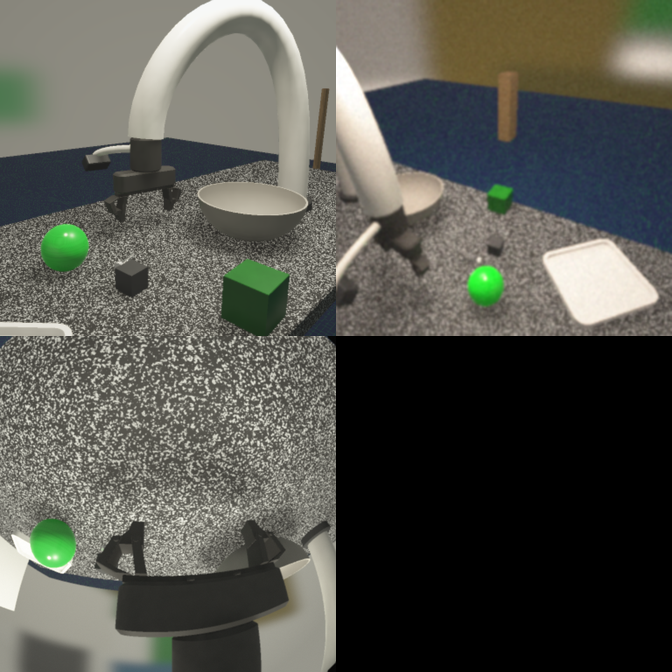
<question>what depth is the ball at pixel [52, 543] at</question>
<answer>0.128 meters.</answer>
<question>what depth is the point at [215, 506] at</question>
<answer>0.157 meters.</answer>
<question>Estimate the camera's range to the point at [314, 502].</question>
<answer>0.161 meters.</answer>
